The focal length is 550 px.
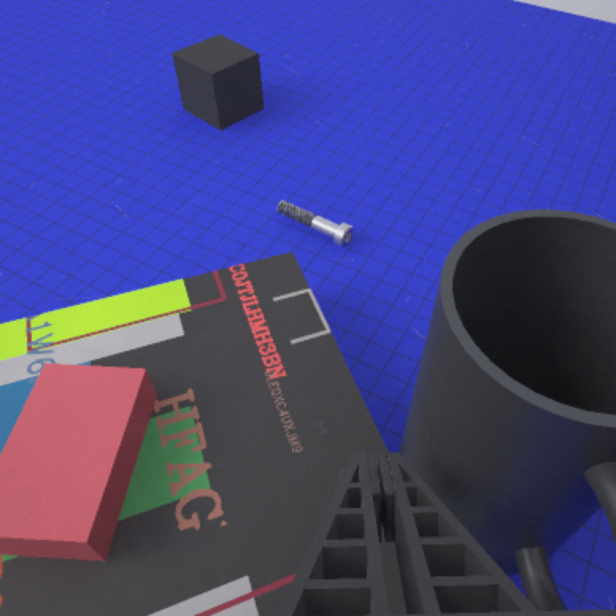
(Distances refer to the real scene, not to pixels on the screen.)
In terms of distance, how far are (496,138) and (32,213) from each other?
0.294 meters

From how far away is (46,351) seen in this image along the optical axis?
0.221 m

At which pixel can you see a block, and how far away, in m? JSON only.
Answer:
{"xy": [65, 464], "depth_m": 0.172}

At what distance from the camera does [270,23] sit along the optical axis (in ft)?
1.593

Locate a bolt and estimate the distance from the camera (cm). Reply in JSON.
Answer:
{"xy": [318, 224], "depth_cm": 30.1}

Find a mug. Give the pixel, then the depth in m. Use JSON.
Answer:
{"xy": [577, 348], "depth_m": 0.182}

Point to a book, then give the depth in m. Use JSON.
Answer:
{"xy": [191, 491], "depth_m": 0.183}

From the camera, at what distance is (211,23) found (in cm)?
48.5

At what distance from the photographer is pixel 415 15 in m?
0.497

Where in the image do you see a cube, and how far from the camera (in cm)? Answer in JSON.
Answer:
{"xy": [219, 81], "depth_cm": 35.4}

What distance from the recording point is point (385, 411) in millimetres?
236

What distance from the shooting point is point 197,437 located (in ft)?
0.640

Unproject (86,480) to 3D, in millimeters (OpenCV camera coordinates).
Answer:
(-65, 51, 168)

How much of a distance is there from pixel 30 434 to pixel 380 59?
384 mm

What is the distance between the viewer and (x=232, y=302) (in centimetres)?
23.5

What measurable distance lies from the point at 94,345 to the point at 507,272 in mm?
157

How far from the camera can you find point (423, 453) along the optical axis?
0.553ft

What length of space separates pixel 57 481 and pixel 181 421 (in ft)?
0.143

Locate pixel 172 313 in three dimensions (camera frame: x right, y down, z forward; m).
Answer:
(-0.055, 0.002, 0.232)
